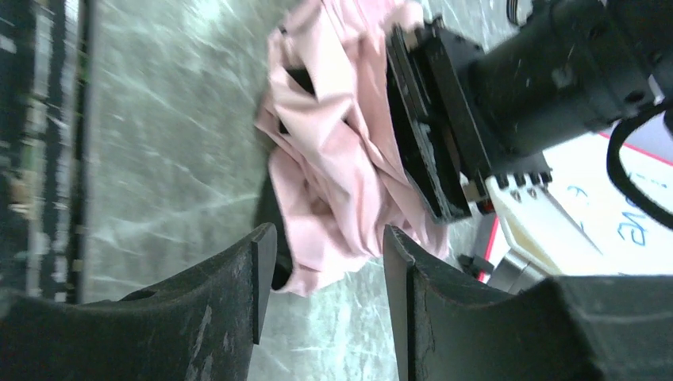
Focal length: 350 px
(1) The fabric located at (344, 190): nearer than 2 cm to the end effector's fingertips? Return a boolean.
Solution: false
